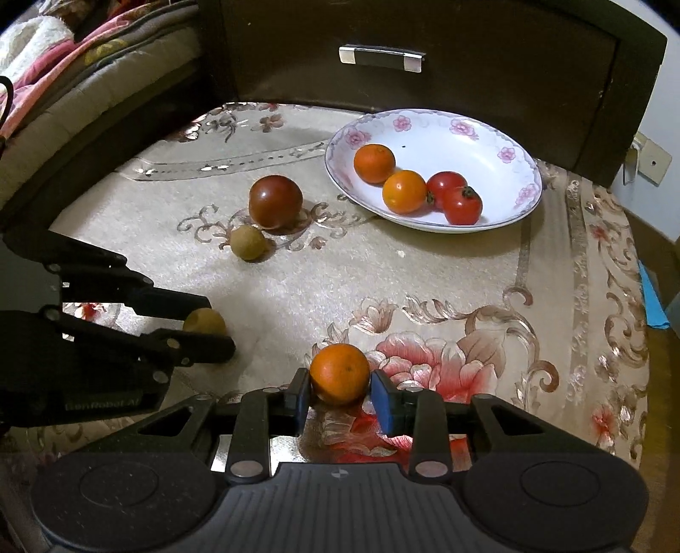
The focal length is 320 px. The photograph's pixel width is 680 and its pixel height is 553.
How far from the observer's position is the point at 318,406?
0.164 m

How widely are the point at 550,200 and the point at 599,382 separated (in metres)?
0.177

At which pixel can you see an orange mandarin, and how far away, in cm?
(340, 373), 13.2 cm

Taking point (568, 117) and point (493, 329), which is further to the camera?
point (568, 117)

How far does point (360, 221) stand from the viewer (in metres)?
0.239

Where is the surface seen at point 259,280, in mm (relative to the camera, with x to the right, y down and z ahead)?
(-59, -13, 215)

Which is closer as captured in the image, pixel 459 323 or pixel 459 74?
pixel 459 323

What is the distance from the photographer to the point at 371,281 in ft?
0.680

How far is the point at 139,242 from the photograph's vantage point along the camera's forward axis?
245 mm

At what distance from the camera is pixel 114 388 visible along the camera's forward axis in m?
0.093

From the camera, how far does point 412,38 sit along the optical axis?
0.752 feet

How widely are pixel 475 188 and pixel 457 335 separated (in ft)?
0.473

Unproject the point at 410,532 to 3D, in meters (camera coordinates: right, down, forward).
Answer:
(0.011, 0.038, 0.040)

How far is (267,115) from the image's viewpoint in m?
0.345

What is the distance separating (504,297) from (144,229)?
0.312 metres

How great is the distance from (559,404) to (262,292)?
0.205 m

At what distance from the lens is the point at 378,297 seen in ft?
0.656

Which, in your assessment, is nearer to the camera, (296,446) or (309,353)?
(296,446)
